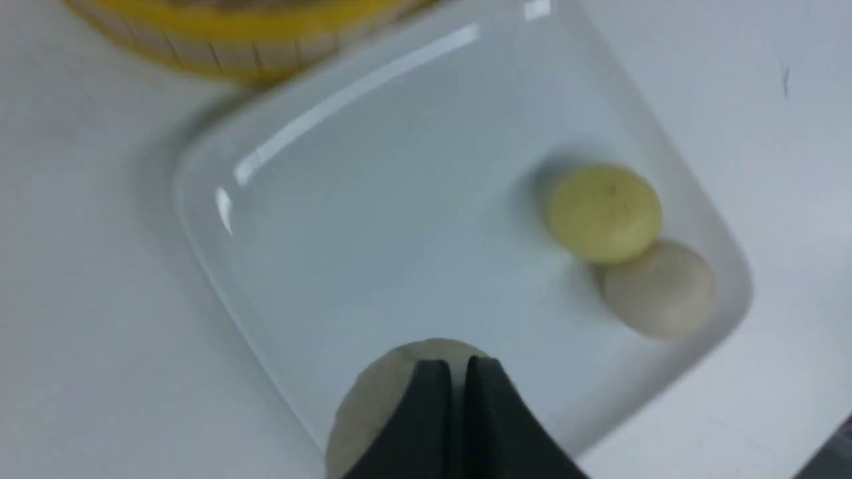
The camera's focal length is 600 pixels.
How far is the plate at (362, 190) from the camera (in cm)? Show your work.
Physical span: about 25.1 cm
Edge pixels: (265, 368), (663, 131)
Span in the image = sqrt((663 - 265)^2 + (368 - 131)^2) = 463 px
Distance from the camera = focal length * physical span / span in the image = 600 * 25.1 / 463 = 32.5 cm
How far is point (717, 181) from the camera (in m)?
0.347
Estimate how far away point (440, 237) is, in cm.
30.8
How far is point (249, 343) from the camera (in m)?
0.282
